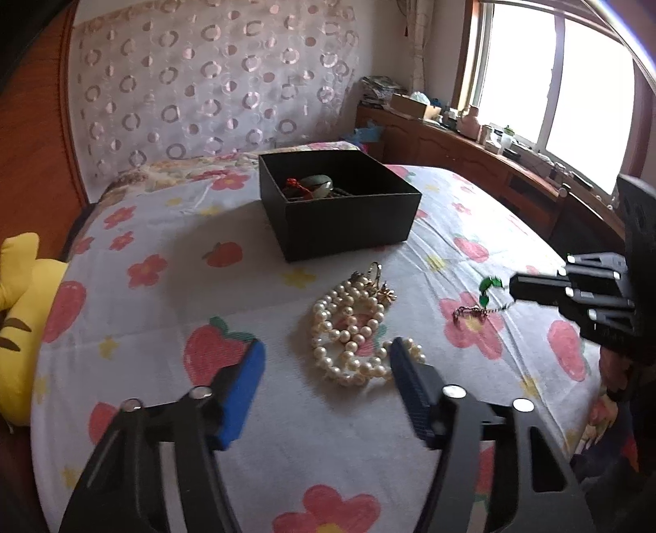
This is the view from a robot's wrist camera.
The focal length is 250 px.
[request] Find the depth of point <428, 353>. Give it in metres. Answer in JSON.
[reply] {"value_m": 0.160}
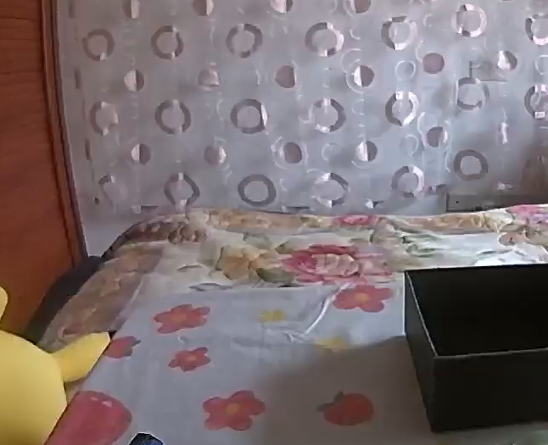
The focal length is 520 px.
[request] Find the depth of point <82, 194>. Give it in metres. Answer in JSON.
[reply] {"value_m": 2.307}
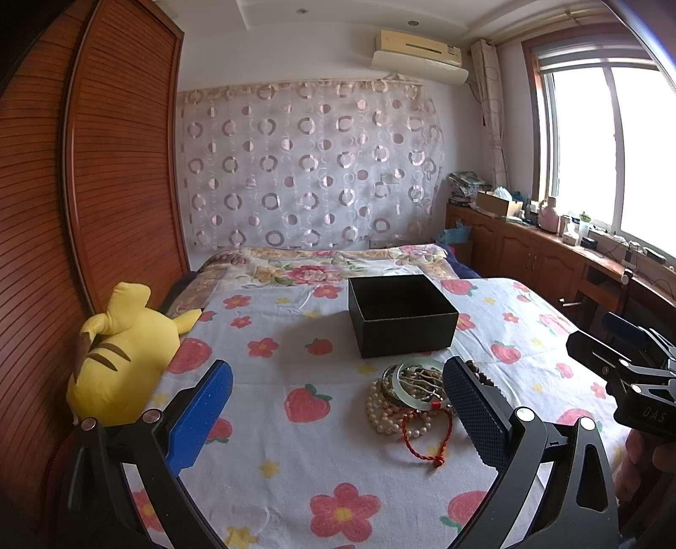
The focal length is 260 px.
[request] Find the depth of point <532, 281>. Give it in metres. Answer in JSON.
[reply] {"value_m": 1.304}
